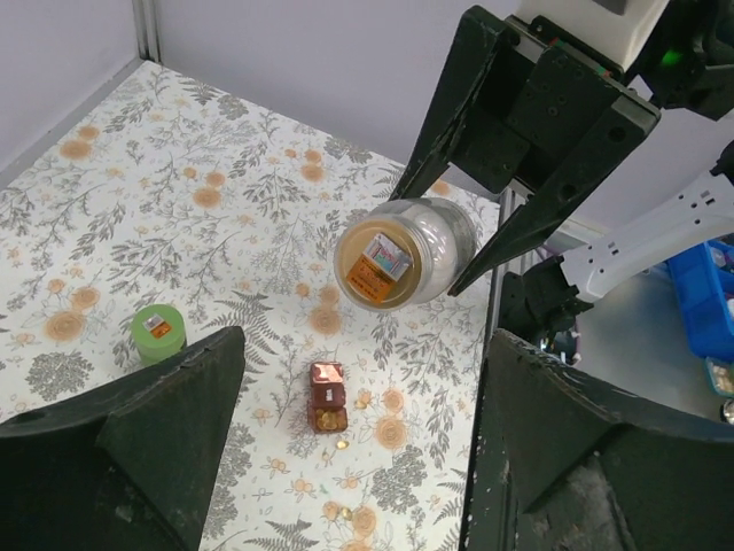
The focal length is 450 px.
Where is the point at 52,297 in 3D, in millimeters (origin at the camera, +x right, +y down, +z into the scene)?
(-384, 22, 537)

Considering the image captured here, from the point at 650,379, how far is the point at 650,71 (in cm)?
59.9

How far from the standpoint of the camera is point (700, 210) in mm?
471

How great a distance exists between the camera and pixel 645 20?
18.8cm

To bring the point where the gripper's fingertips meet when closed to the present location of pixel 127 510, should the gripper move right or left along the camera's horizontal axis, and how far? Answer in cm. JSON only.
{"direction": "left", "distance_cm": 4.0}

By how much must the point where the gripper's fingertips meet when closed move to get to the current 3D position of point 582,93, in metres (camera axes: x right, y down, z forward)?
(0.102, -0.107, 0.060)

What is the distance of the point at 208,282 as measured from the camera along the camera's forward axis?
1.982 feet

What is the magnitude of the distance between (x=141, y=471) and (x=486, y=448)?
0.571 metres

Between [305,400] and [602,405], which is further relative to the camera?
[305,400]

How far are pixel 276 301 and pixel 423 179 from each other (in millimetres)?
400

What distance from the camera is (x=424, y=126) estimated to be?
0.239 m

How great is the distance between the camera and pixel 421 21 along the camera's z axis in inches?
27.22

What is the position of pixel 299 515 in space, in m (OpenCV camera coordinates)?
(-0.075, 0.258, 0.485)

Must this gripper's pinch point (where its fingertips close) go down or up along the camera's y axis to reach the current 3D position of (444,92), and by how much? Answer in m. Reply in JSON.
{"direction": "up", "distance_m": 0.116}

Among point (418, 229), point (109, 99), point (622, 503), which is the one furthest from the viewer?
point (109, 99)

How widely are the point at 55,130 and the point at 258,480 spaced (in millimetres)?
597

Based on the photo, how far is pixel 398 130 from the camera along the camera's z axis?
2.780 ft

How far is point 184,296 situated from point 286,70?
0.470 meters

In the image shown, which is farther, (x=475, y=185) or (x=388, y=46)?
(x=475, y=185)

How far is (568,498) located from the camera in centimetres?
8.8

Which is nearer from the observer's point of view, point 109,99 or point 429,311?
point 429,311

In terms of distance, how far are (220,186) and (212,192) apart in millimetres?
18

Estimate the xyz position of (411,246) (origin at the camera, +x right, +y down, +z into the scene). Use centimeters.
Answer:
(1.6, -1.3, 17.4)

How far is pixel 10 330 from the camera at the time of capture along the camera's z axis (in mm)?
505

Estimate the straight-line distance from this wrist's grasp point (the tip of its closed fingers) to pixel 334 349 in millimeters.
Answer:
462

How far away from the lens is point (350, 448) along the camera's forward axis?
1.770 ft

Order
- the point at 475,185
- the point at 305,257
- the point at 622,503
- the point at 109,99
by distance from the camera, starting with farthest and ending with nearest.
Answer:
the point at 475,185, the point at 109,99, the point at 305,257, the point at 622,503
